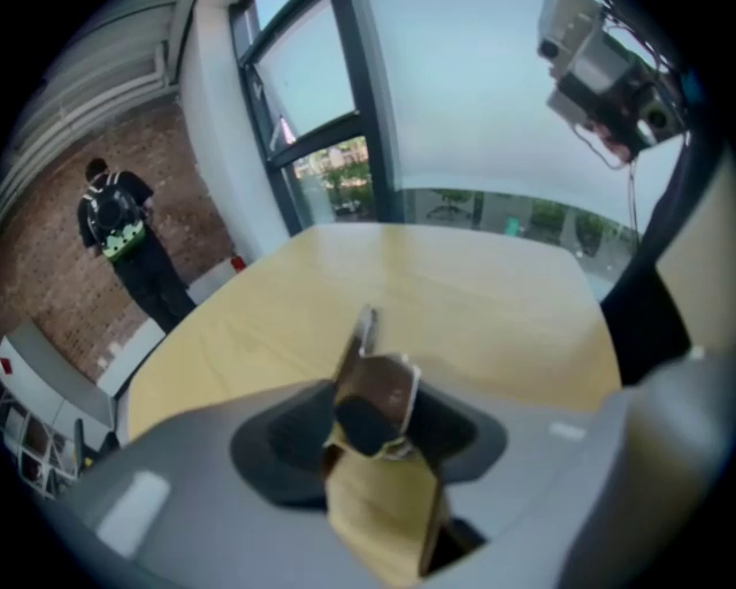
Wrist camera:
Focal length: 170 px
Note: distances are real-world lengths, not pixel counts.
### Quick check: how far is point (477,312) from point (253,192)?
Close to 146.5 centimeters.

### What's the camera depth reading for point (209,253)?
I'd estimate 167.0 centimeters.

### Check whether the distance from the camera to point (399,160) is below 30 centimeters. Reply YES or NO.
NO.

### what is distance of point (253,192) to the camera
99.9 centimeters.

### Find the depth of point (332,298).
21.9 centimeters, roughly.

### Please tell me the depth of point (477,312) as seen from the camera.
16.0 centimeters from the camera.

### What's the distance to point (428,346) from the camera position?
About 14.5 centimeters.

### Let me know whether point (246,253) is farther from the camera than 80 centimeters. Reply YES or NO.
YES.

